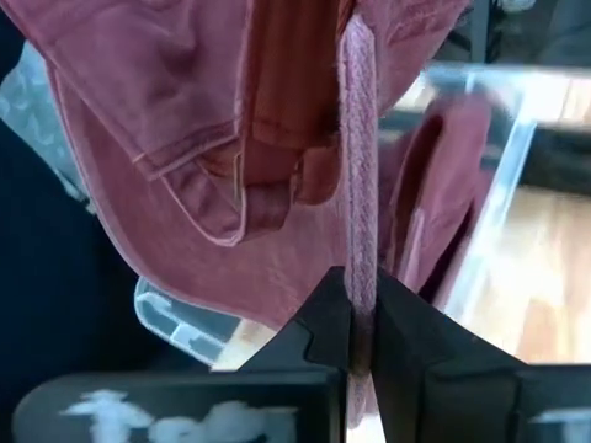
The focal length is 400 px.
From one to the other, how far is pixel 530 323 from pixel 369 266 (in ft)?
0.954

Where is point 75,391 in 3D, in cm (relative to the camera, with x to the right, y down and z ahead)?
(-1.9, 1.5, 3.6)

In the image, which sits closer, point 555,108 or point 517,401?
point 517,401

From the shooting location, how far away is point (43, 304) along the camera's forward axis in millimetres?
478

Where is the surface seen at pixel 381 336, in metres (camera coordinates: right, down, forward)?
(0.018, 0.024, 0.082)

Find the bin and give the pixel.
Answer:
(511, 147)

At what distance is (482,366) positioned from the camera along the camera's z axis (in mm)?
55

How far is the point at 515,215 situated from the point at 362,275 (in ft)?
1.129

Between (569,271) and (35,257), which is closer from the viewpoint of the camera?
(569,271)

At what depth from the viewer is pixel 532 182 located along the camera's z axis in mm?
370

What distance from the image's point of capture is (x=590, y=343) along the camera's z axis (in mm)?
283

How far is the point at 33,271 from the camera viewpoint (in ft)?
1.545

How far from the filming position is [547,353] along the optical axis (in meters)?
0.290

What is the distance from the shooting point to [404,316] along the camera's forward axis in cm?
7.4

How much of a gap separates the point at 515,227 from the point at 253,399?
38.8cm

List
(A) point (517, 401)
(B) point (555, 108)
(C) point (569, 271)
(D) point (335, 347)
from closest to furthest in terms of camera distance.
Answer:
(A) point (517, 401)
(D) point (335, 347)
(C) point (569, 271)
(B) point (555, 108)

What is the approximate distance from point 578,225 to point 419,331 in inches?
14.18

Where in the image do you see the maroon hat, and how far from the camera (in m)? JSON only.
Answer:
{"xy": [358, 211], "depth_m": 0.082}

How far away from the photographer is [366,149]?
0.078 m
